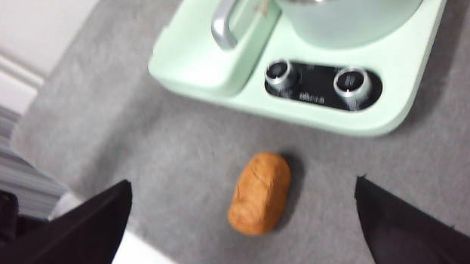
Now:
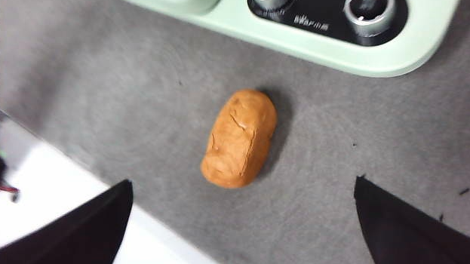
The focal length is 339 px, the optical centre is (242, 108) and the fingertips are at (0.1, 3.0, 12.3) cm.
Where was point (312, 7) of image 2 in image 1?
[312, 87]
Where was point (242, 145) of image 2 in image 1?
[261, 194]
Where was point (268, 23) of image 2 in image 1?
[280, 100]
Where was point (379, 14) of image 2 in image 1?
[358, 88]
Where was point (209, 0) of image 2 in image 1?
[236, 86]
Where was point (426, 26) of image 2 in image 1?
[396, 95]
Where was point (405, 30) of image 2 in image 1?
[380, 98]
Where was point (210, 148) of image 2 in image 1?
[235, 198]
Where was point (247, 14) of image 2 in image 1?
[265, 95]
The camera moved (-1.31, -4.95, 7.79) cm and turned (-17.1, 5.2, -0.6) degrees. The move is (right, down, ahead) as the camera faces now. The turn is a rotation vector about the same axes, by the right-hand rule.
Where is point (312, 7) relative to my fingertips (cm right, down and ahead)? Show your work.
Match in image 1: (312, 87)
Lens distortion: small
Corrected for the turn = (312, 87) rotated by (17.1, -5.2, 0.6) degrees = (284, -18)
Disparity in x = 284 - 312 = -28 px
Pixels from centre = 284 - 242 = 42 px
Depth = (focal length * move right - pixels from centre * move ahead) / disparity = (339 * (-1.31) - 42 * 7.79) / (-28) = (-444.09 - 327.18) / (-28) = -771.27 / (-28) = 27.5 cm
Right of the camera = (x - centre x) * depth / focal length = (312 - 242) * 27.5 / 339 = 5.7 cm
Down from the camera = (y - centre y) * depth / focal length = (7 - 108) * 27.5 / 339 = -8.2 cm
From the fingertips = (right, down, depth) - fingertips = (5.7, -8.2, 27.5) - (0.1, 3.0, 12.3) = (5.6, -11.2, 15.2) cm
Is that point where the fingertips would close? no
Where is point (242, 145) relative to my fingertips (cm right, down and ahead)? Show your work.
Match in image 1: (261, 194)
Lens distortion: small
Corrected for the turn = (261, 194) rotated by (17.1, -5.2, 0.6) degrees = (230, 91)
Disparity in y = 91 - 145 = -54 px
Pixels from centre = 91 - 108 = -17 px
Depth = (focal length * move down - pixels from centre * move ahead) / disparity = (339 * (-4.95) - (-17) * 7.79) / (-54) = (-1678.05 - (-132.43)) / (-54) = -1545.62 / (-54) = 28.6 cm
Right of the camera = (x - centre x) * depth / focal length = (242 - 242) * 28.6 / 339 = 0.0 cm
Down from the camera = (y - centre y) * depth / focal length = (145 - 108) * 28.6 / 339 = 3.1 cm
From the fingertips = (right, down, depth) - fingertips = (0.0, 3.1, 28.6) - (0.1, 3.0, 12.3) = (-0.1, 0.1, 16.3) cm
Is that point where the fingertips would close? no
